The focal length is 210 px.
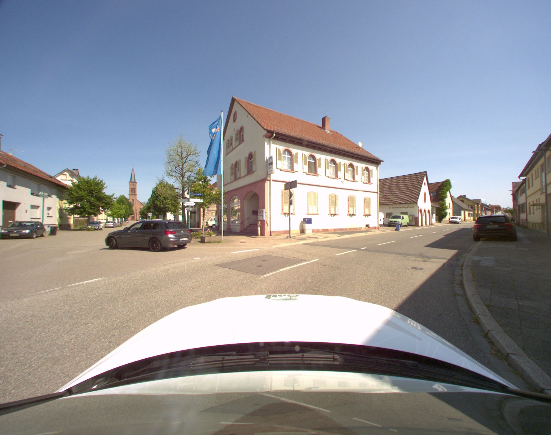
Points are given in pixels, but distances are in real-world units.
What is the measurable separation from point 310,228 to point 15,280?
644 inches

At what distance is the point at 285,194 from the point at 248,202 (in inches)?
183

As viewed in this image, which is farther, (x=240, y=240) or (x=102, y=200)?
(x=102, y=200)

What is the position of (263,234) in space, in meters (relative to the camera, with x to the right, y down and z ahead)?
(-1.26, 1.46, 16.70)

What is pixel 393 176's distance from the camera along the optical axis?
4301 centimetres

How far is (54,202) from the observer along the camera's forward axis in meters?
30.1

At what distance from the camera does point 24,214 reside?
22724 mm

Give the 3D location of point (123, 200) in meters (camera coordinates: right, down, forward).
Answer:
(-48.95, -4.92, 64.71)

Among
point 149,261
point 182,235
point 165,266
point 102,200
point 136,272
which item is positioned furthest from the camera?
point 102,200

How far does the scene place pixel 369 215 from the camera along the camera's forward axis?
79.5 feet

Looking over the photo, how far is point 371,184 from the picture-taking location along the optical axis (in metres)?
24.5

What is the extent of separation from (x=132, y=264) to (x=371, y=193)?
24122 mm

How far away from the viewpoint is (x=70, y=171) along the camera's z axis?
177 feet

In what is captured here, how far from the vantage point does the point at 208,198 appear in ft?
51.4

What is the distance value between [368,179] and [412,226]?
1434 cm

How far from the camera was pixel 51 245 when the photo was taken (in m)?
12.9

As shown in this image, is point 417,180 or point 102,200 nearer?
point 102,200

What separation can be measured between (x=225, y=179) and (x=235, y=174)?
298 centimetres

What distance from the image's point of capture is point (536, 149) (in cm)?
1623

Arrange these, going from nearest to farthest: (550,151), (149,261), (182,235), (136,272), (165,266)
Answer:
(136,272), (165,266), (149,261), (182,235), (550,151)

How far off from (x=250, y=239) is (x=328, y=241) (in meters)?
5.40

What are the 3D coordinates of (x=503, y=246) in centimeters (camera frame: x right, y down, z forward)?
(1111, 147, 1020)

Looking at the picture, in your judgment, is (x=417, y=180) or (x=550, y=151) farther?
(x=417, y=180)
